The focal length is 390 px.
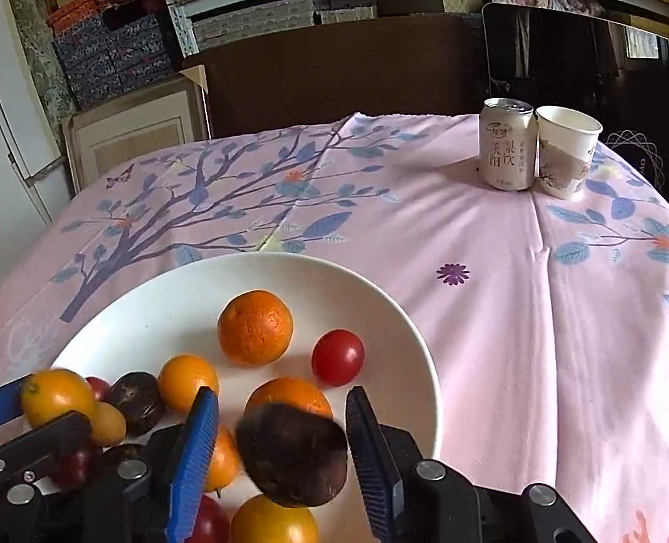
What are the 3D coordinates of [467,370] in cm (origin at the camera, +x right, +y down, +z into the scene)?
(8.4, 5.9, 22.4)

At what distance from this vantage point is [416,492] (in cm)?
7.3

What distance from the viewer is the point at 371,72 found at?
40.57 inches

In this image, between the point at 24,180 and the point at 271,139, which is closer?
the point at 271,139

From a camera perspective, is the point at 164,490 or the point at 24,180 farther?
the point at 24,180

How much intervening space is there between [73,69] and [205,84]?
2.240 feet

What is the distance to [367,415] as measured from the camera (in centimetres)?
10.2

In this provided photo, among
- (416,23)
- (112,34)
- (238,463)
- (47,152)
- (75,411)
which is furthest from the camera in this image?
(47,152)

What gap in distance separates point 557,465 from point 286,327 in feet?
0.58

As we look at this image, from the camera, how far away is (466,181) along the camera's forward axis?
1.329ft

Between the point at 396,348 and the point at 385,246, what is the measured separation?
137 mm

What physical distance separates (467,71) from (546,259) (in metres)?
0.91

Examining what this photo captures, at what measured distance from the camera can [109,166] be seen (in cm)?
121.9

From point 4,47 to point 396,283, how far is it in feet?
5.28

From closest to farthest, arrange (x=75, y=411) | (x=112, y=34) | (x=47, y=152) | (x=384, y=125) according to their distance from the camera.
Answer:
1. (x=75, y=411)
2. (x=384, y=125)
3. (x=112, y=34)
4. (x=47, y=152)

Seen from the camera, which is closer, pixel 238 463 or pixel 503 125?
pixel 238 463

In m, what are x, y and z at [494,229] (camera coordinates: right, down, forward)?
(0.147, -0.040, 0.332)

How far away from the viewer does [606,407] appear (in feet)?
0.59

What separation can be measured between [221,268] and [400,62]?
0.98m

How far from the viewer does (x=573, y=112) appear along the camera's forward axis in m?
0.34

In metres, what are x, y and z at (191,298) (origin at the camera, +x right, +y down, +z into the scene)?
(-0.108, 0.020, 0.277)

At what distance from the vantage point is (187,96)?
1087mm

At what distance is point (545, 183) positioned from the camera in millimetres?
366
